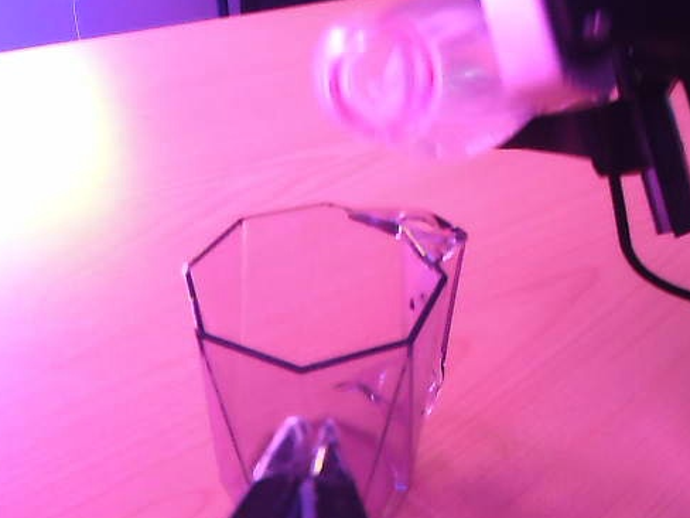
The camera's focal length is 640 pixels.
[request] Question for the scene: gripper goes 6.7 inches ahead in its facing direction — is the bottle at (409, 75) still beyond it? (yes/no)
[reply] no
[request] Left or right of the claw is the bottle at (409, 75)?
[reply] right
